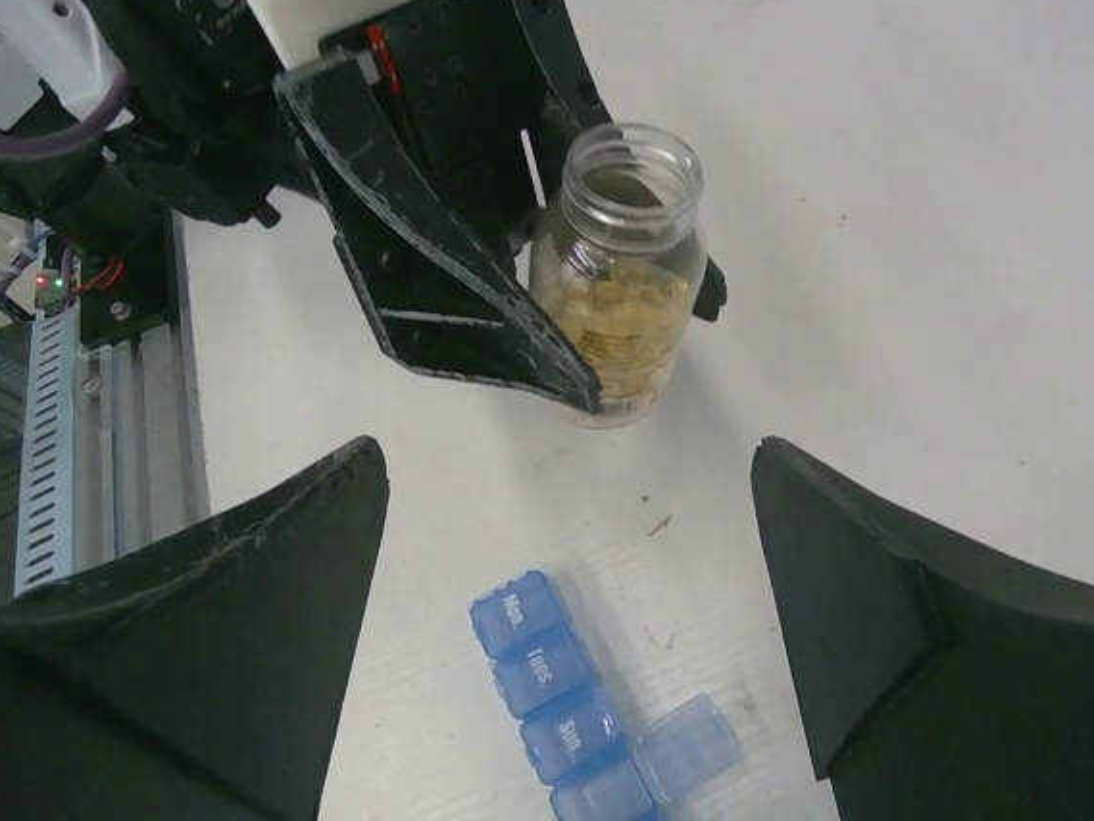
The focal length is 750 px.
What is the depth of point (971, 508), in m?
0.35
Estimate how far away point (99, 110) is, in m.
0.30
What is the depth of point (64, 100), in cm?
30.9
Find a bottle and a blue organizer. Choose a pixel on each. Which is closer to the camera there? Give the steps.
Bottle: pixel (620, 254), depth ≈ 19.6 cm
Blue organizer: pixel (606, 777), depth ≈ 30.5 cm
Depths: 19.6 < 30.5
Answer: bottle
